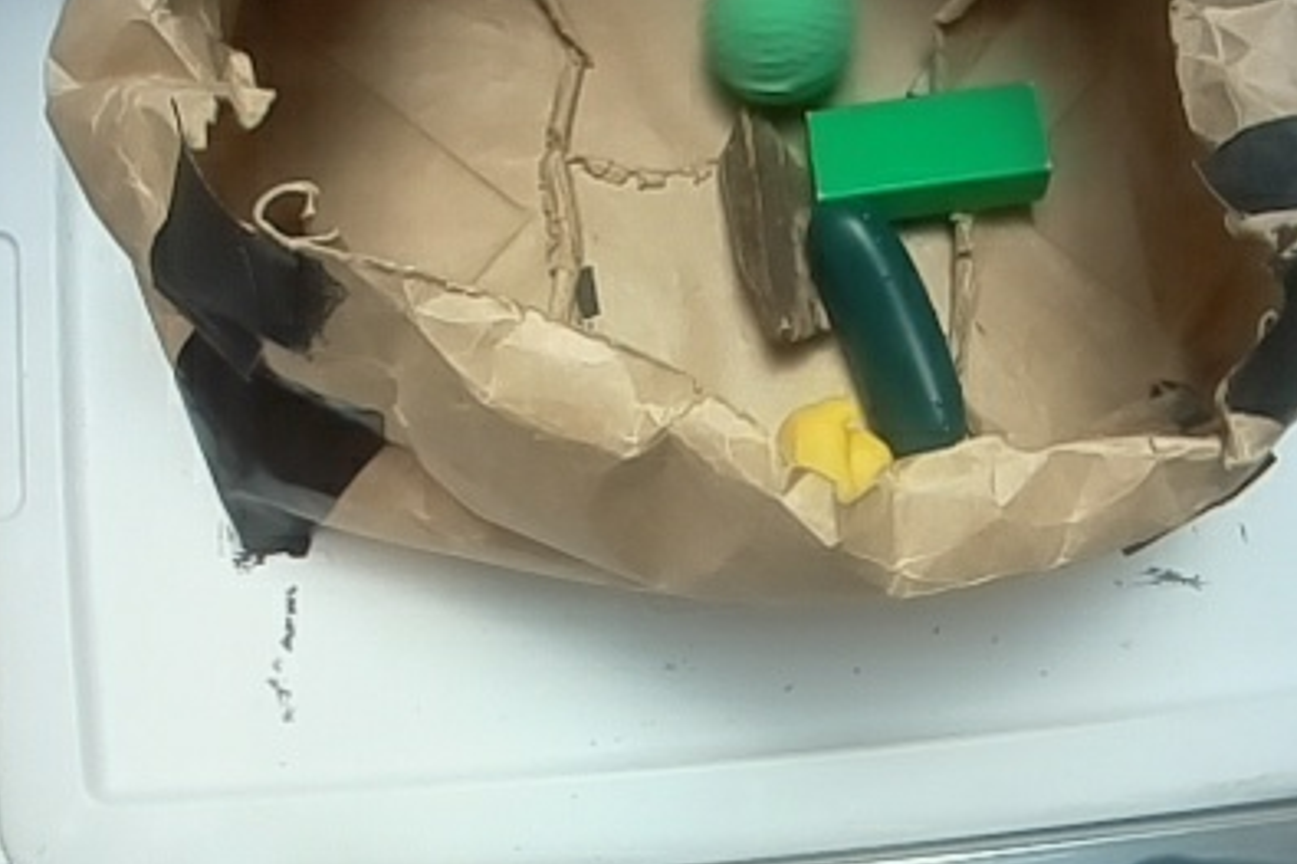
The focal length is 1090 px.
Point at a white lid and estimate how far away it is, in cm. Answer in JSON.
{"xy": [727, 694], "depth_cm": 28.3}
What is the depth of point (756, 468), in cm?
17.0
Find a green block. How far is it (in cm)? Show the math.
Pixel: (930, 152)
Edge pixels: (813, 174), (1047, 140)
Span in pixels = sqrt((1047 - 813)**2 + (174 - 140)**2) = 236 px
Real span ~ 6.1 cm
Distance = focal length * real span / span in pixels = 1090 * 6.1 / 236 = 28.2 cm
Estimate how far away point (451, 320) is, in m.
0.17
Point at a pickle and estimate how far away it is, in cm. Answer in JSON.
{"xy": [891, 323], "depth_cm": 26.4}
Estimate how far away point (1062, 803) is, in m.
0.28
